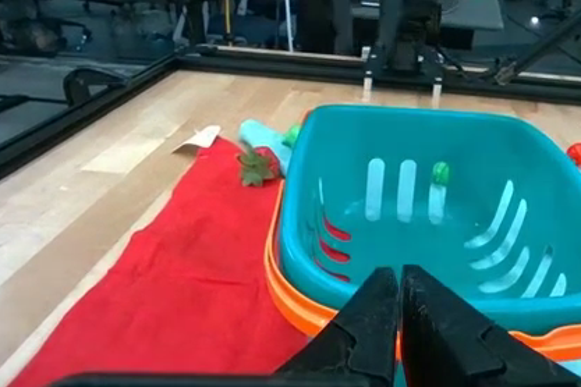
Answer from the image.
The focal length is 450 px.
Direction to move the gripper sideways, toward the red cloth @ (x=177, y=315): left.
Shifting the red cloth @ (x=177, y=315) onto where the small teal plastic basket @ (x=440, y=190) is means going, along the camera's axes, 18cm right, 8cm up and 11cm forward.
